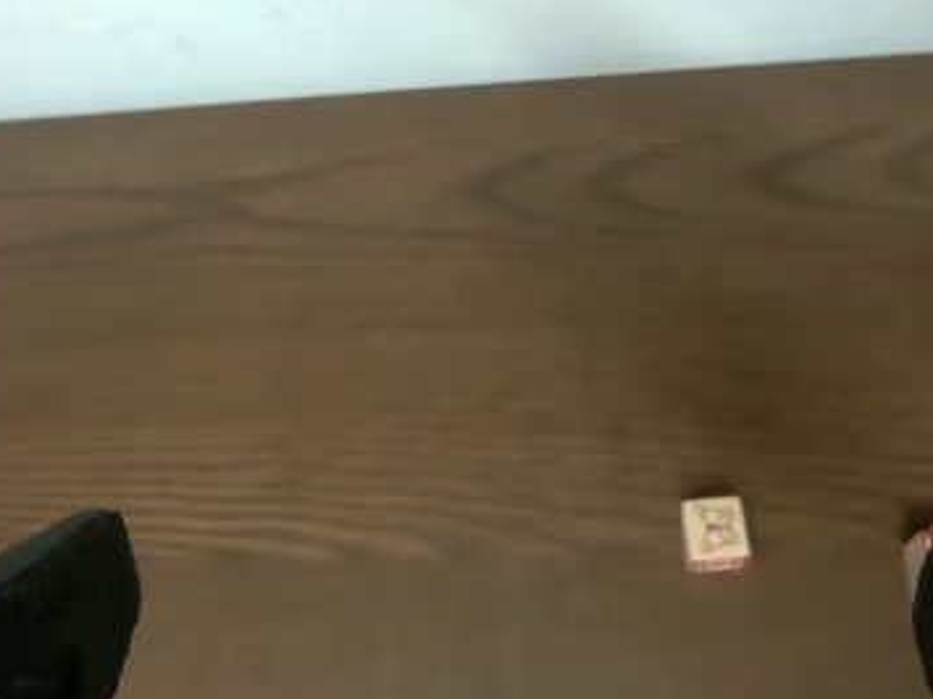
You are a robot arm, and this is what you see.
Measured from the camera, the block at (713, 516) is 43.9 centimetres away.
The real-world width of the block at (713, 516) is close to 3.3 centimetres.
